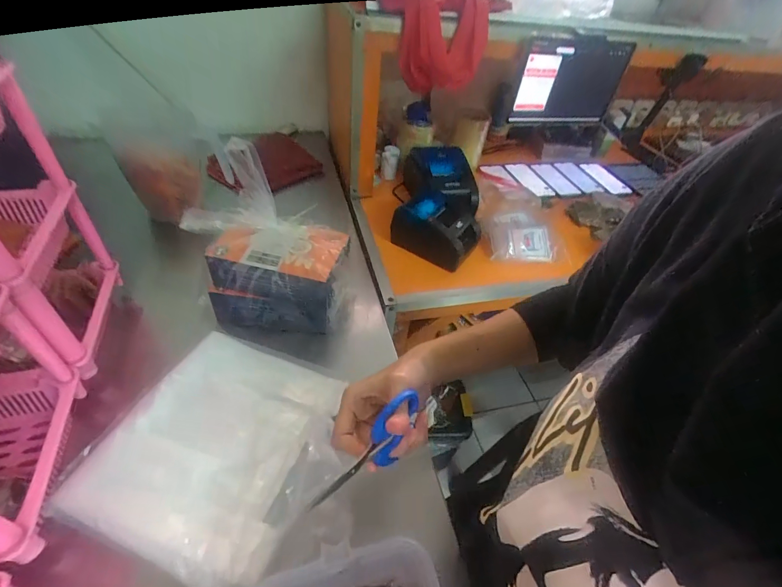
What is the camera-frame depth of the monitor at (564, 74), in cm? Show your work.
Opposite edges: (508, 121), (635, 43)
Physical size across the line of sight: about 31.7 cm
Size in pixels = sqrt((635 - 508)^2 + (121 - 43)^2) = 149 px
Focal length: about 380 px
Distance from the camera = focal length * physical size / size in pixels = 380 * 31.7 / 149 = 80.8 cm
